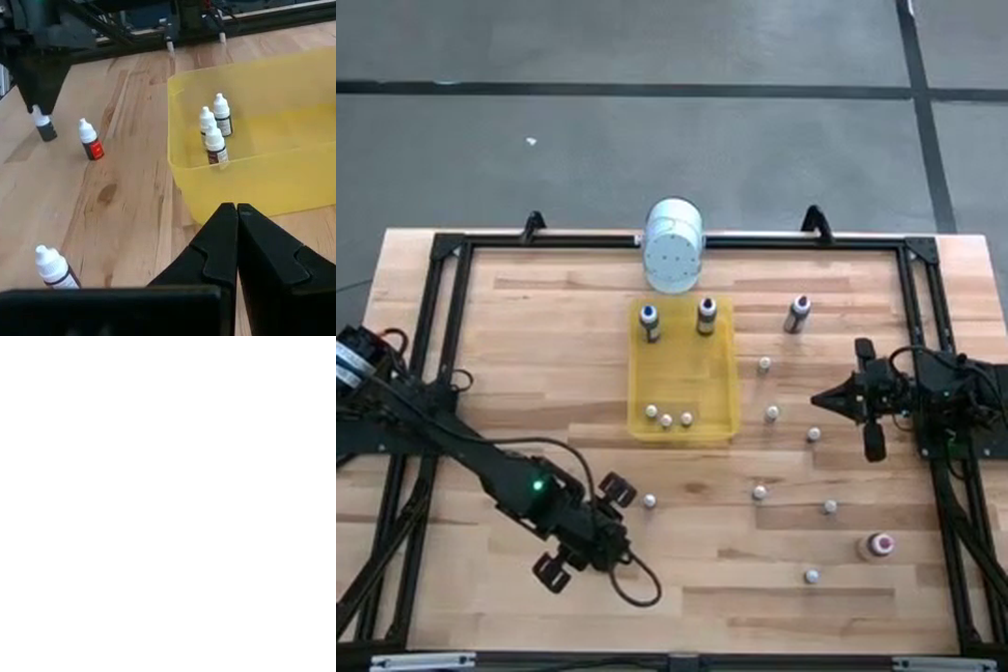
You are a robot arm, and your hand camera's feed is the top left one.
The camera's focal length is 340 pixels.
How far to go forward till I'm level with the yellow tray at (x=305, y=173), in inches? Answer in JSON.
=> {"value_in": 5.3}
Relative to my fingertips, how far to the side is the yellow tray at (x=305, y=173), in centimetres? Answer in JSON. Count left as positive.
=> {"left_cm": -6.4}
